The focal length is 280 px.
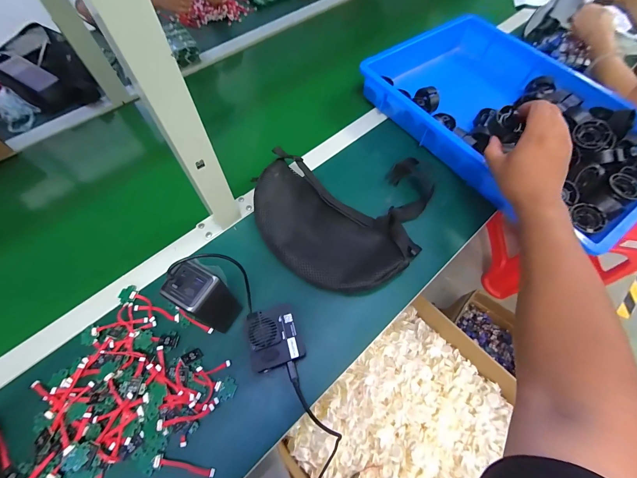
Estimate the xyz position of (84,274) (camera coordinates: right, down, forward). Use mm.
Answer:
(-961, 146, 1163)

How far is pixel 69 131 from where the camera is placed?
0.658 metres

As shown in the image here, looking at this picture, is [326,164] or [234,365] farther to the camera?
[326,164]

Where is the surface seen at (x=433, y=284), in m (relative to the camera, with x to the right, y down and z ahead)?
(0.503, 0.198, 1.239)

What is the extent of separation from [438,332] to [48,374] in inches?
34.00

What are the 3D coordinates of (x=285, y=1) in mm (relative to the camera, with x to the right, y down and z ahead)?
(-100, -728, 870)

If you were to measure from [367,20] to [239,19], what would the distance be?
483 mm

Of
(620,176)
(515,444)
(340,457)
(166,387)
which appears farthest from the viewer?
(340,457)

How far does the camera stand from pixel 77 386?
37.0 cm

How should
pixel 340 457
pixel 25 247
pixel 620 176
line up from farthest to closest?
pixel 25 247
pixel 340 457
pixel 620 176

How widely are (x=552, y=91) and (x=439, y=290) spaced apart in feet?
2.705

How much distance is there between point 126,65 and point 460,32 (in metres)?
0.775

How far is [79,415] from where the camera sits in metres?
0.357

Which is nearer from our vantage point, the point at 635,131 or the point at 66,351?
the point at 66,351

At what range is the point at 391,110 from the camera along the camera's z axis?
60.6 centimetres

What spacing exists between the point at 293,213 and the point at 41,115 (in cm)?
63.5

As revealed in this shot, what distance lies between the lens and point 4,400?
0.372 metres

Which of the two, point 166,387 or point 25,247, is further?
point 25,247

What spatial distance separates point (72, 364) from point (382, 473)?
2.325ft

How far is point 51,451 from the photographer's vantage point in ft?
1.117

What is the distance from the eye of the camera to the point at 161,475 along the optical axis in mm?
591

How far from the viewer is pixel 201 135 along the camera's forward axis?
1.116 ft

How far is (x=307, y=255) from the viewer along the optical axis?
0.453 metres
